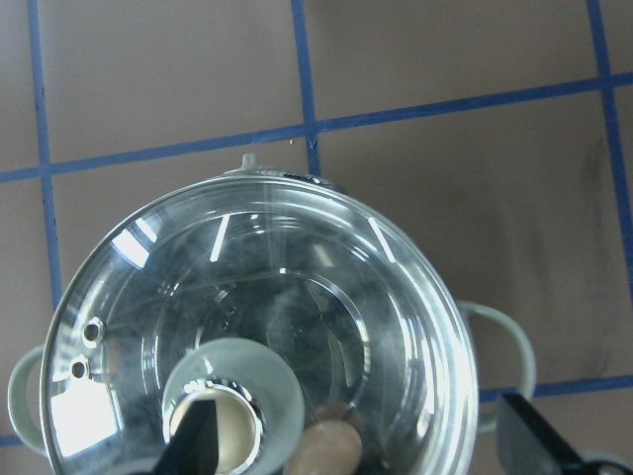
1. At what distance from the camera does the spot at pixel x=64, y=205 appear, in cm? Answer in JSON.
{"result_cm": 40.8}
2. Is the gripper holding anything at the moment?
It doesn't appear to be; its dark fingertips are spread apart at the bottom edge of the picture.
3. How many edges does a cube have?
12 edges
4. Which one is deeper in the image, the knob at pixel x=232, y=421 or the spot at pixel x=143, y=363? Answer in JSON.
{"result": "spot at pixel x=143, y=363"}
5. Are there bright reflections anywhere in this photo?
Yes, the shiny glass lid shows several bright streaks and patches of reflected light.
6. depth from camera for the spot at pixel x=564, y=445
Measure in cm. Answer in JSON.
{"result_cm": 11.2}
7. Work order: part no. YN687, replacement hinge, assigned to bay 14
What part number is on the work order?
YN687
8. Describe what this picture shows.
A pot with pale green side handles and a clear glass lid sits on a tiled surface with blue grid lines, with dark gripper fingertips in the foreground.
